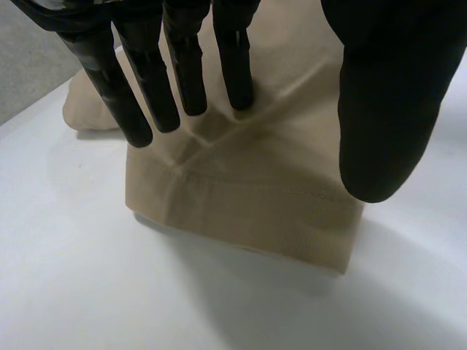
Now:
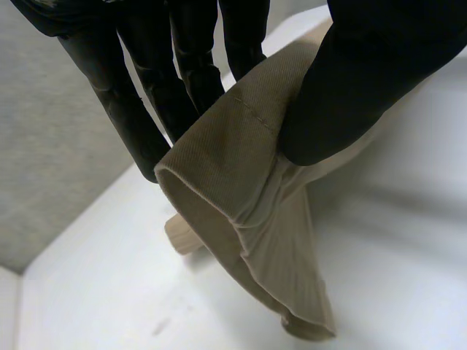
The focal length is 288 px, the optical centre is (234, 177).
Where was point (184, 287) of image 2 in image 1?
[5, 244]
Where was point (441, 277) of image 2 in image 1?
[398, 232]
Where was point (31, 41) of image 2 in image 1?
out of view
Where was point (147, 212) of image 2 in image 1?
[20, 149]
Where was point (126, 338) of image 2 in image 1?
out of view
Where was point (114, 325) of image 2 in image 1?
out of view
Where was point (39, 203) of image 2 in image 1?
out of view
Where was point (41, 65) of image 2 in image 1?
out of view
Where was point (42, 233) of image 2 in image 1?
out of view
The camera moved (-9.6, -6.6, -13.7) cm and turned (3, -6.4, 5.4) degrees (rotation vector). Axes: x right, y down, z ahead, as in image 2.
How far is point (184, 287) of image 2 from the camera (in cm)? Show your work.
Same point in image 1: (5, 244)
Lens distortion: small
Corrected for the turn = (5, 244) rotated by (-3, 6.4, -5.4) degrees = (58, 273)
Shift in x = 58 - 184 = -126 px
Pixels from centre = 58 - 234 = -176 px
Depth = (focal length * move right - pixels from centre * move ahead) / shift = (288 * (-9.6) - (-176) * (-13.7)) / (-126) = (-2764.8 - 2411.2) / (-126) = -5176 / (-126) = 41.1 cm
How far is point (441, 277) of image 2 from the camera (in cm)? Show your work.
Same point in image 1: (398, 232)
Lens distortion: small
Corrected for the turn = (398, 232) rotated by (-3, 6.4, -5.4) degrees = (452, 234)
Shift in y = 234 - 277 = -43 px
Pixels from centre = 234 - 177 = 57 px
Depth = (focal length * move down - pixels from centre * move ahead) / shift = (288 * (-6.6) - 57 * (-13.7)) / (-43) = (-1900.8 - (-780.9)) / (-43) = -1119.9 / (-43) = 26.0 cm
